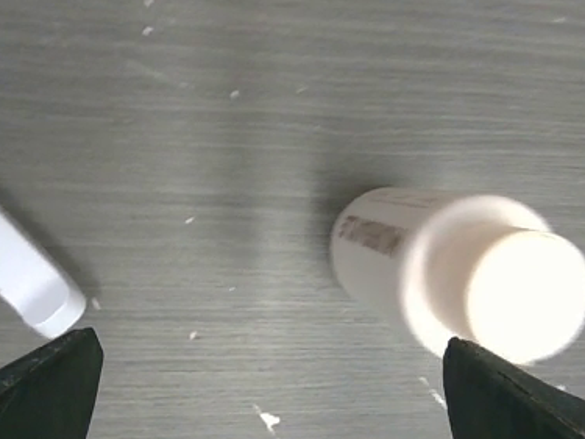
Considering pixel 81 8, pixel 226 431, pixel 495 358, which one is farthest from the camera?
pixel 226 431

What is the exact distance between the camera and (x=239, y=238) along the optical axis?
345 millimetres

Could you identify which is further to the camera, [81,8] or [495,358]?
[81,8]

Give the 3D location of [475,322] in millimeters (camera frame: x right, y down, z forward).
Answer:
(62, 35, 207)

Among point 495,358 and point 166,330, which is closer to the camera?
point 495,358

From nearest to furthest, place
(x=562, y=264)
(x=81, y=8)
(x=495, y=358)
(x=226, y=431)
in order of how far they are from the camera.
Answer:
(x=495, y=358), (x=562, y=264), (x=81, y=8), (x=226, y=431)

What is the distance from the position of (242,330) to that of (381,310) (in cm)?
10.5

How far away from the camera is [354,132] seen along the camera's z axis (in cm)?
35.2

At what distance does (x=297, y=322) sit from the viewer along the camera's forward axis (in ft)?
1.164

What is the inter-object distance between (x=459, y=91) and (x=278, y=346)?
0.181 metres

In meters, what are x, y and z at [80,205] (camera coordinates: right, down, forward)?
(-0.114, -0.007, 0.328)

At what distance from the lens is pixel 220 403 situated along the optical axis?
35.0cm

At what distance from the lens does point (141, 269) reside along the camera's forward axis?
33.7 centimetres

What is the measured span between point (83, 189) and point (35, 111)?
0.153ft

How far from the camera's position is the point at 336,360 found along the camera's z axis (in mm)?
361

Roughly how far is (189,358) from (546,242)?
21.2cm

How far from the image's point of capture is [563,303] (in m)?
0.210

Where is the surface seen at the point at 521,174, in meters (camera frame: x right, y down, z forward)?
(0.138, -0.027, 0.373)

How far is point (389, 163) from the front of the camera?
0.357m

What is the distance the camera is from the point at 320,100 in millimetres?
348

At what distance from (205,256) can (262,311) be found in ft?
0.151

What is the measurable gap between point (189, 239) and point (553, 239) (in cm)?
19.6
